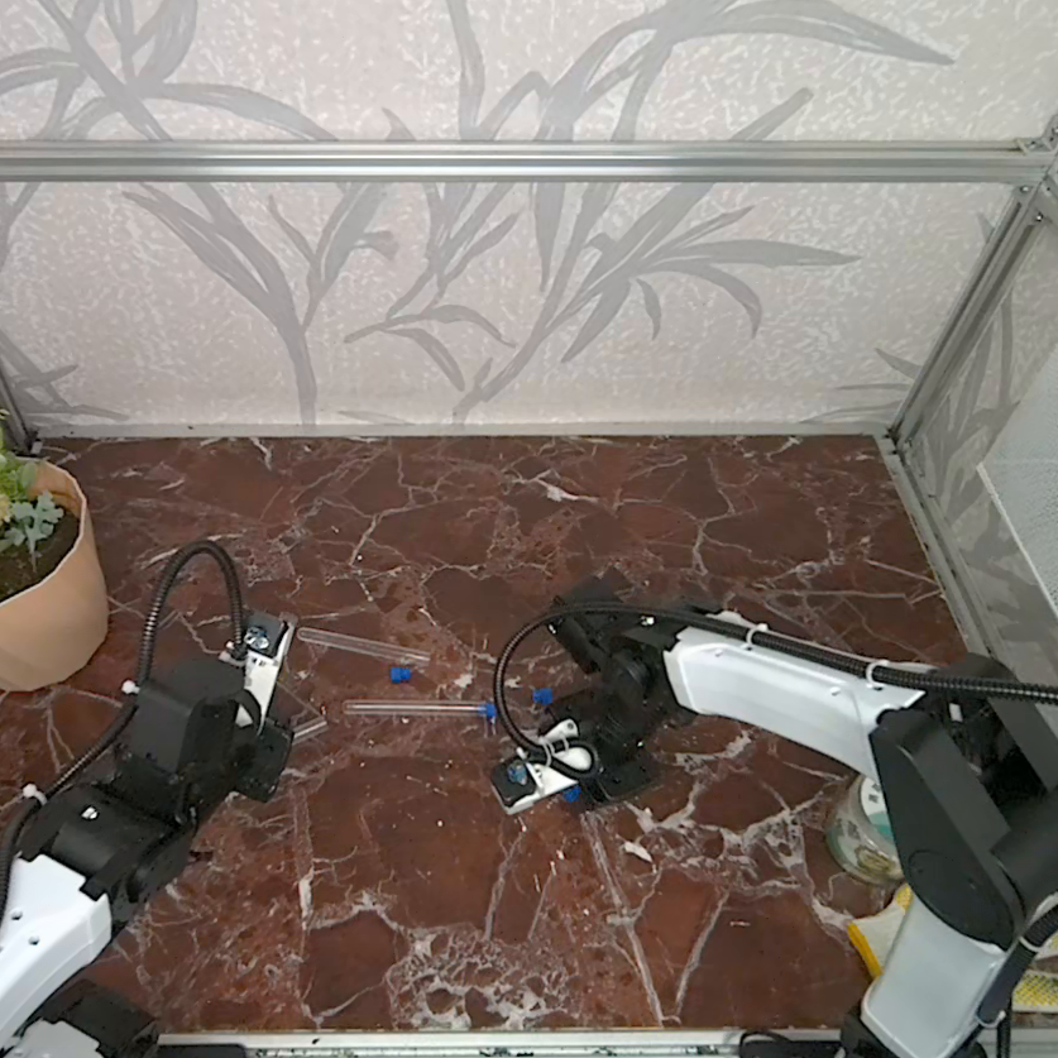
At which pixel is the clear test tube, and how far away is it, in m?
(377, 708), 0.972 m
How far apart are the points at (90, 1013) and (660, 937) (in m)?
0.48
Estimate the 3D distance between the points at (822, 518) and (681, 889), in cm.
50.6
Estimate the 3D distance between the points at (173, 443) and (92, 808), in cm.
70.8
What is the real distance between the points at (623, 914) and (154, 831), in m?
0.47
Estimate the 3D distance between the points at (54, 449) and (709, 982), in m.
0.97
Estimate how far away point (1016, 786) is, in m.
0.51
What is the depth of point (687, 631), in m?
0.67
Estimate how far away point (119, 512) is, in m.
1.15
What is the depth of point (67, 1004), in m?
0.66
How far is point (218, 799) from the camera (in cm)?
66.2
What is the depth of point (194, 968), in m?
0.82
